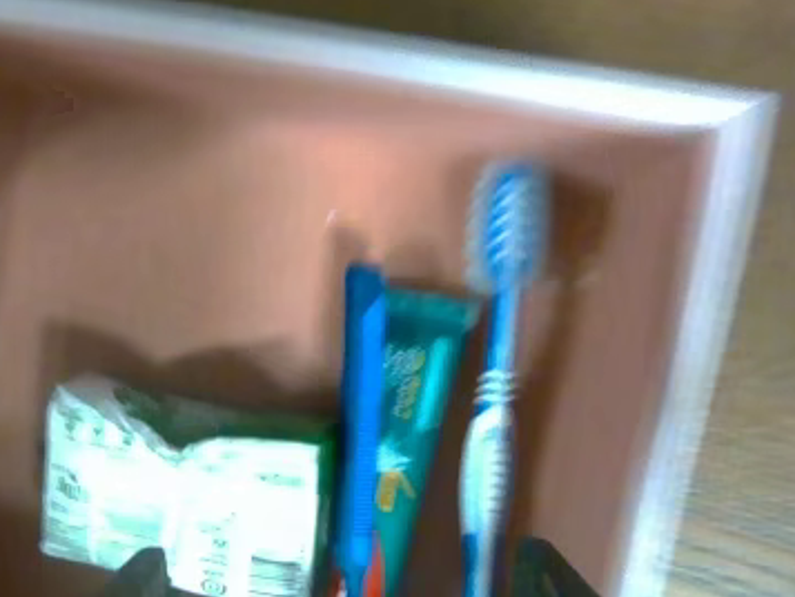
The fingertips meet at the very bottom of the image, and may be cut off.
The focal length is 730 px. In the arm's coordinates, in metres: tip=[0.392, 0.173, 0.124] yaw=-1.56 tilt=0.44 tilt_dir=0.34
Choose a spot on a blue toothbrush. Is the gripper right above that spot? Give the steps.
Blue toothbrush: pixel (504, 228)
Spot straight below the gripper: (374, 440)
Error right in the picture ≈ 0.036 m
Error up in the picture ≈ 0.060 m
Picture right, in the arm's axes = (cos(yaw), sin(yaw)) = (cos(-1.56), sin(-1.56)) = (0.011, -1.000)
Picture up, in the arm's axes = (-sin(yaw), cos(yaw)) = (1.000, 0.011)
Move = error right × picture right + error up × picture up = 0.036 × (0.011, -1.000) + 0.060 × (1.000, 0.011) = (0.060, -0.035) m
Target = tip + move = (0.392, 0.173) + (0.060, -0.035) = (0.452, 0.138) m
Length of the move = √(0.060² + (-0.035)²) = 0.069 m
Lined up (within 0.02 m)? 0.069 ≥ 0.02, so no
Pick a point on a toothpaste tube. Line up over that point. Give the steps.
Toothpaste tube: pixel (430, 317)
Spot straight below the gripper: (374, 440)
Error right in the picture ≈ 0.015 m
Error up in the picture ≈ 0.034 m
Picture right, in the arm's axes = (cos(yaw), sin(yaw)) = (cos(-1.56), sin(-1.56)) = (0.011, -1.000)
Picture up, in the arm's axes = (-sin(yaw), cos(yaw)) = (1.000, 0.011)
Move = error right × picture right + error up × picture up = 0.015 × (0.011, -1.000) + 0.034 × (1.000, 0.011) = (0.034, -0.015) m
Target = tip + move = (0.392, 0.173) + (0.034, -0.015) = (0.426, 0.158) m
Length of the move = √(0.034² + (-0.015)²) = 0.037 m
Already lined up (within 0.02 m)? 0.037 ≥ 0.02, so no
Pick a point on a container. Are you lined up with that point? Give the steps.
Container: pixel (87, 172)
Spot straight below the gripper: (374, 440)
Error right in the picture ≈ -0.097 m
Error up in the picture ≈ 0.082 m
Picture right, in the arm's axes = (cos(yaw), sin(yaw)) = (cos(-1.56), sin(-1.56)) = (0.011, -1.000)
Picture up, in the arm's axes = (-sin(yaw), cos(yaw)) = (1.000, 0.011)
Move = error right × picture right + error up × picture up = -0.097 × (0.011, -1.000) + 0.082 × (1.000, 0.011) = (0.081, 0.098) m
Target = tip + move = (0.392, 0.173) + (0.081, 0.098) = (0.473, 0.271) m
Length of the move = √(0.081² + 0.098²) = 0.127 m
Lined up (within 0.02 m)? 0.127 ≥ 0.02, so no
